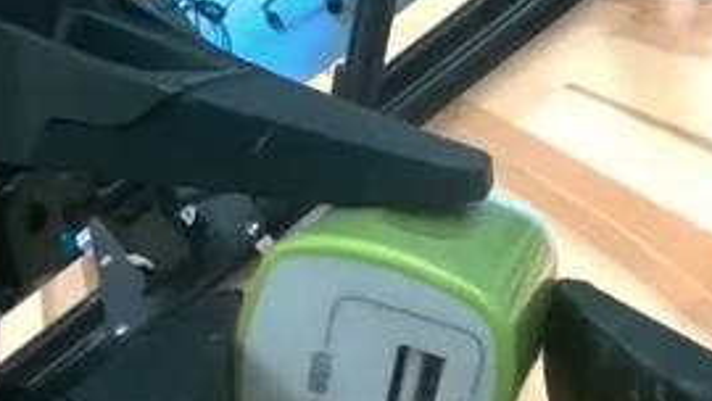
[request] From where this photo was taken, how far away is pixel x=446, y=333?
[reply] 3.4 inches
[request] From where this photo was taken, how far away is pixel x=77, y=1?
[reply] 5.2 inches
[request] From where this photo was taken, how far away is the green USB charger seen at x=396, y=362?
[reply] 3.4 inches
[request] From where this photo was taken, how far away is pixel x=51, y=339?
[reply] 24.2 inches
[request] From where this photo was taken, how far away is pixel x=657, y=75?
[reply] 19.0 inches
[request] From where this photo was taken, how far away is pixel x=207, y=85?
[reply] 4.1 inches
